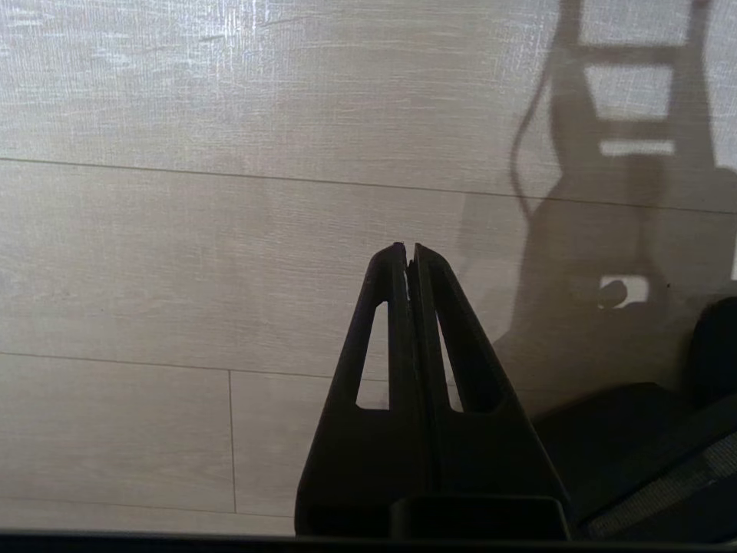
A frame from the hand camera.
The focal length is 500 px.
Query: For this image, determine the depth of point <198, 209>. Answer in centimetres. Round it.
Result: 44
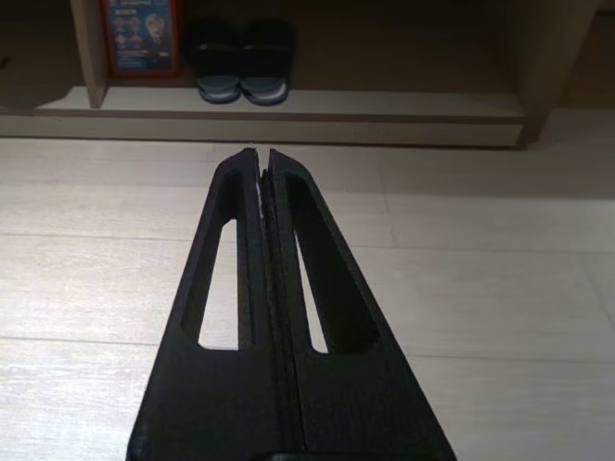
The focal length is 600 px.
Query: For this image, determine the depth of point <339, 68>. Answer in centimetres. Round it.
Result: 122
